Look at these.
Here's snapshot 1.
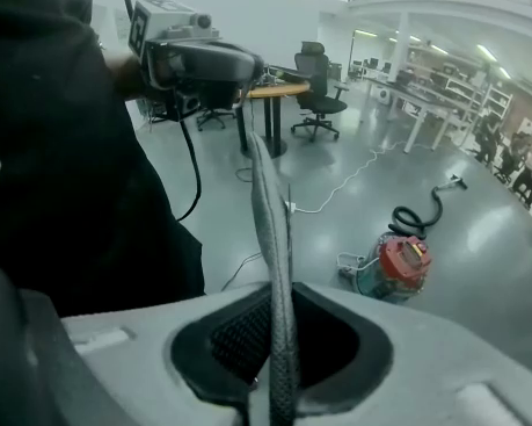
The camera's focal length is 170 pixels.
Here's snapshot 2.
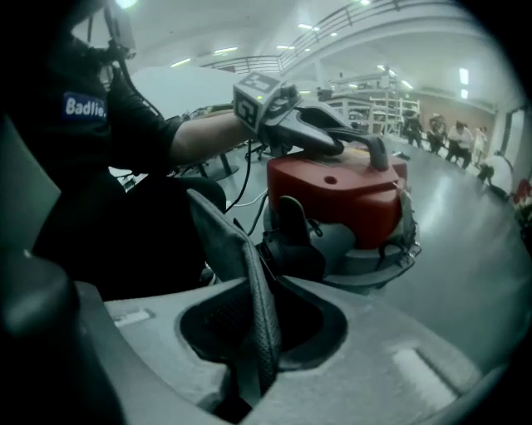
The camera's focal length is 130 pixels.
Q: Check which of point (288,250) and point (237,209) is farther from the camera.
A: point (237,209)
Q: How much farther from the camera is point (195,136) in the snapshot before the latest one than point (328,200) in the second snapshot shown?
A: 2.19 m
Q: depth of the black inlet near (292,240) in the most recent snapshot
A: 0.12 m
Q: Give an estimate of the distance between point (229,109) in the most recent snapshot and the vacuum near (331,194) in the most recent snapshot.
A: 1.54 m
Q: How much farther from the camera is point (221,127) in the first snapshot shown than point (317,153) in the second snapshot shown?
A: 2.22 m
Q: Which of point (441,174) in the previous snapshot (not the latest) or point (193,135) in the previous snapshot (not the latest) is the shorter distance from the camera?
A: point (441,174) in the previous snapshot (not the latest)
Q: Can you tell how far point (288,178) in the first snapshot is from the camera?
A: 1.59 m
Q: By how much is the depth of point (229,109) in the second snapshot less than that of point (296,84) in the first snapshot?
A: 0.20 m
